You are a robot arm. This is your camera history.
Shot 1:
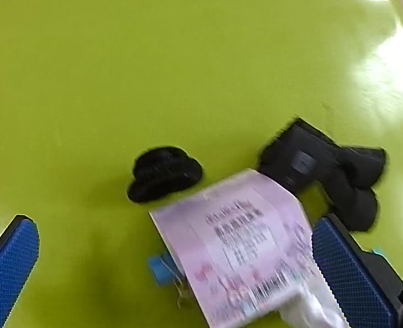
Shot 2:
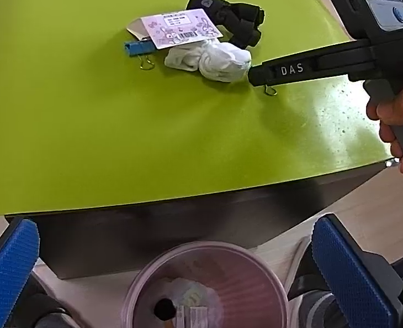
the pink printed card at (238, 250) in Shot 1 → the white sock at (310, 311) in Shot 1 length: 5 centimetres
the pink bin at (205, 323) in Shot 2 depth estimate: 53 centimetres
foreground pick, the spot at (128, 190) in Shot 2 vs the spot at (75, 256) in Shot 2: the spot at (128, 190) in Shot 2
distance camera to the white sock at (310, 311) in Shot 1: 14 centimetres
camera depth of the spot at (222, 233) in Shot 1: 15 centimetres
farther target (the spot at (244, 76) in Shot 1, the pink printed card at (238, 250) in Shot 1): the spot at (244, 76) in Shot 1
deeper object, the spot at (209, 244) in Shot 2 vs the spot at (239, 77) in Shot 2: the spot at (209, 244) in Shot 2
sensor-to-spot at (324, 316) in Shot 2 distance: 48 centimetres
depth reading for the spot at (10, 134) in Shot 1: 17 centimetres
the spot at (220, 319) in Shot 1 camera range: 14 centimetres
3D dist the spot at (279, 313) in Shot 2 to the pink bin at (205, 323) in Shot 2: 17 centimetres
